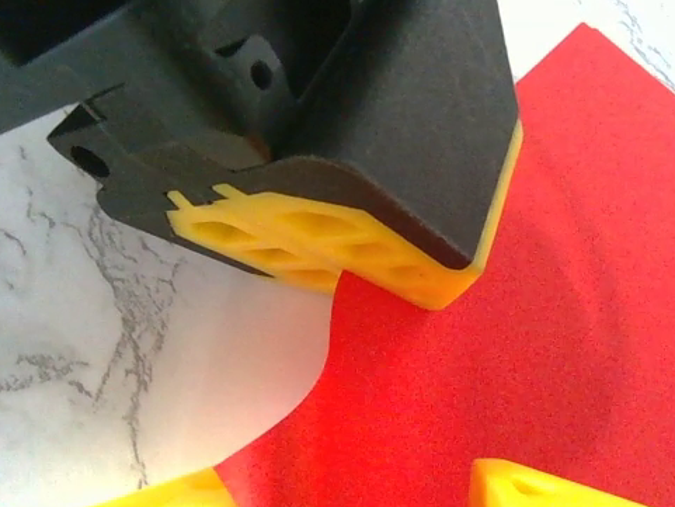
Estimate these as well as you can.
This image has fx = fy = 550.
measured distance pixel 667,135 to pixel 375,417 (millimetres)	135
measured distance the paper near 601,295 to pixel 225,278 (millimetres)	94
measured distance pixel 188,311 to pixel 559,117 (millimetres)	121
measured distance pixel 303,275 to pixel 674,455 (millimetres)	97
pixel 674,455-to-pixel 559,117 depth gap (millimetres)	42
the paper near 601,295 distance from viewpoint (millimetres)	138
